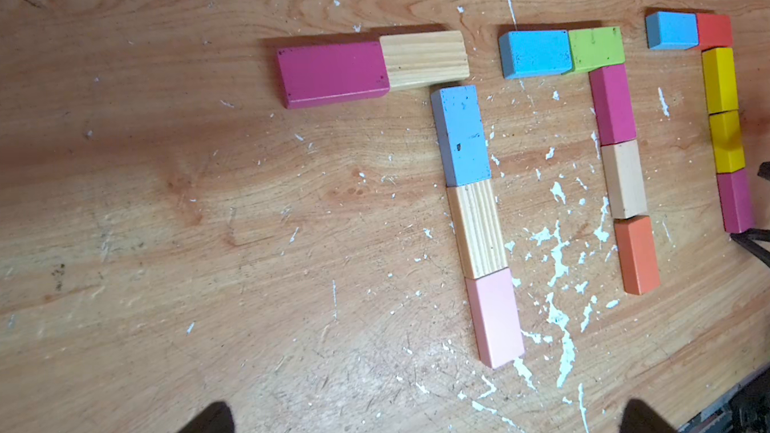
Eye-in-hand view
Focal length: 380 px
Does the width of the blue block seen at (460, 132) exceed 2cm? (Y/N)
Y
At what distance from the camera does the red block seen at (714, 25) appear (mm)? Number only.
395
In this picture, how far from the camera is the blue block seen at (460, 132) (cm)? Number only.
25.3
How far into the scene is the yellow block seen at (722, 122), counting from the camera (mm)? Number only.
396
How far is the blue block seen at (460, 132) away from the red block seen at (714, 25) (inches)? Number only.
13.2
